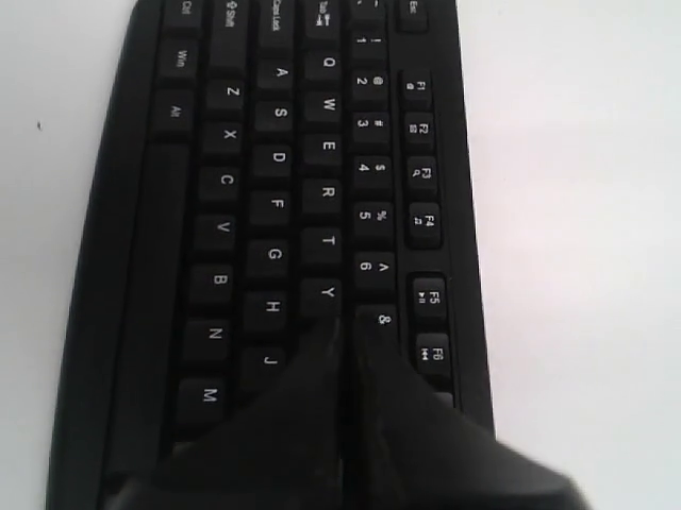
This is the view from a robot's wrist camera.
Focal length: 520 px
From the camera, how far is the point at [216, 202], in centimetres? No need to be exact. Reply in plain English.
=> The distance between the lens and the point at [216, 202] is 19 cm.
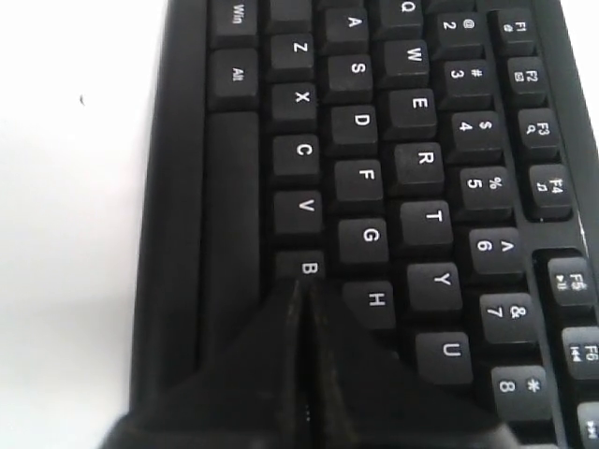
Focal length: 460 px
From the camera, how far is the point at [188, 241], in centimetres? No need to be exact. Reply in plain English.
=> The distance between the lens and the point at [188, 241] is 14 cm.
